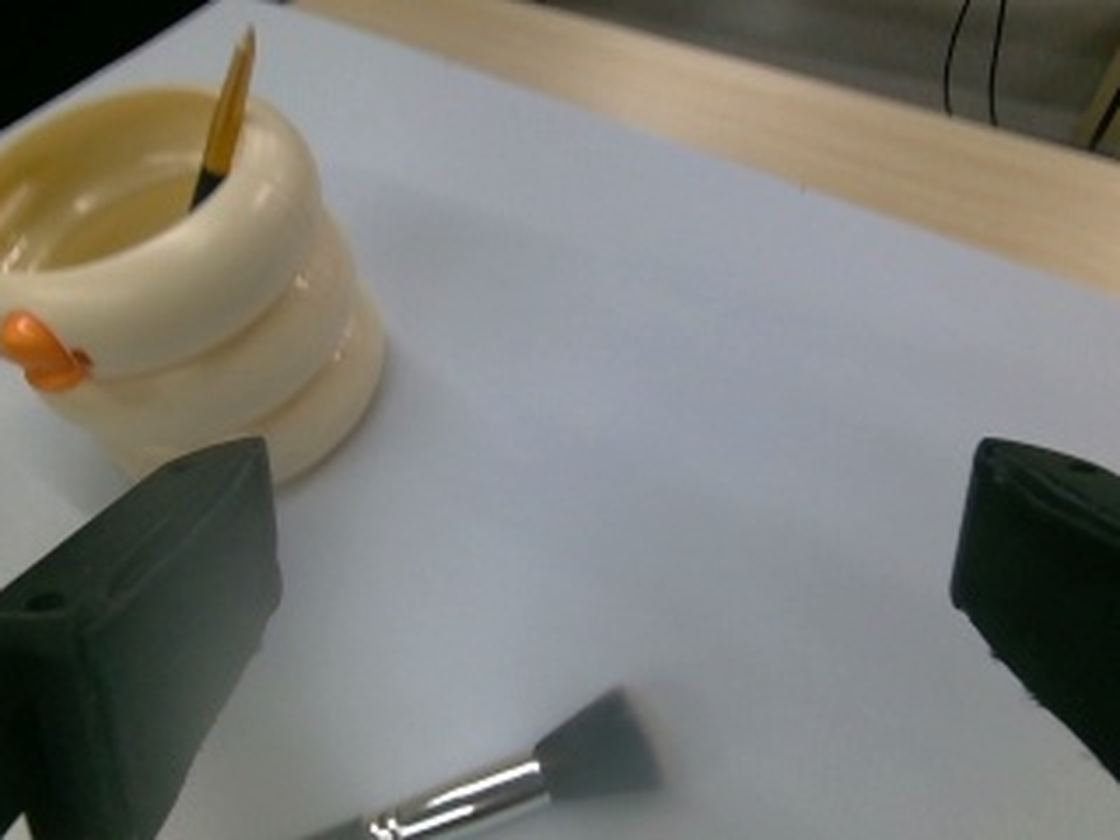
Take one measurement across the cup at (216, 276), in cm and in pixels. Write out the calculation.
Actual size: about 9.2 cm
Edge pixels: (15, 361), (338, 226)
Size in the image = sqrt((338 - 15)^2 + (361 - 226)^2) = 350 px
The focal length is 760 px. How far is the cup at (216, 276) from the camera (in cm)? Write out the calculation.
Depth = focal length * actual size / size in the image = 760 * 9.2 / 350 = 20.0 cm
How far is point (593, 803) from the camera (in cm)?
18.8
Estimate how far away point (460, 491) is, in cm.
24.5
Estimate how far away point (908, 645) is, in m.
0.200
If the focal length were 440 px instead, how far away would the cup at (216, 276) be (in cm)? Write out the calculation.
Depth = focal length * actual size / size in the image = 440 * 9.2 / 350 = 11.6 cm
